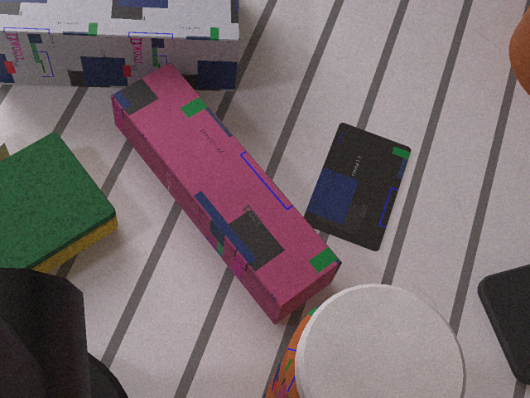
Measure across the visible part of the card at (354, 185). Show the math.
True size ≈ 5.3 cm
Edge pixels: (320, 172), (394, 200)
Size in the image = √((394 - 320)² + (200 - 172)²) = 79 px
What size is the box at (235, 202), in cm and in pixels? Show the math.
True size ≈ 17.8 cm
Edge pixels: (138, 80), (310, 296)
Size in the image = √((310 - 138)² + (296 - 80)²) = 276 px
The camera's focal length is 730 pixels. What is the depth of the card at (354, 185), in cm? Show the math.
Depth = focal length · true size / size in the image = 730 · 5.3 / 79 = 49.0 cm
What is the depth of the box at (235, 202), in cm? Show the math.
Depth = focal length · true size / size in the image = 730 · 17.8 / 276 = 47.1 cm
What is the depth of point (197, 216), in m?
0.456
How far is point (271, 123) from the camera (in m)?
0.513
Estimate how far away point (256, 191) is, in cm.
44.6
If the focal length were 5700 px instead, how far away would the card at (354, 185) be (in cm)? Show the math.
Depth = focal length · true size / size in the image = 5700 · 5.3 / 79 = 382.4 cm
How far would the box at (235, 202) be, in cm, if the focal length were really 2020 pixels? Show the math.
Depth = focal length · true size / size in the image = 2020 · 17.8 / 276 = 130.3 cm
